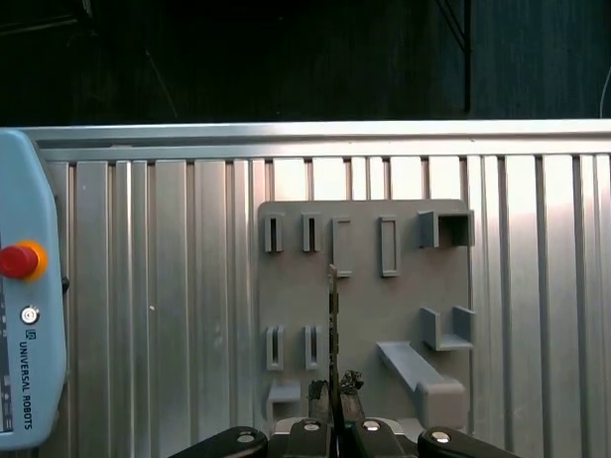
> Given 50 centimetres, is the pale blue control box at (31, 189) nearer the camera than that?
yes
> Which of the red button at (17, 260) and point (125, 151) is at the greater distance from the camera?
point (125, 151)
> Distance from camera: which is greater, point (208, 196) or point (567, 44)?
point (567, 44)
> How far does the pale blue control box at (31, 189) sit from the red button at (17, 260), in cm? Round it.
6 centimetres
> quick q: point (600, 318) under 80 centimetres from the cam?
yes
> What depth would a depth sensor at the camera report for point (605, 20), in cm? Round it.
129 centimetres
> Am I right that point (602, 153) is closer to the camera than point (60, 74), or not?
yes
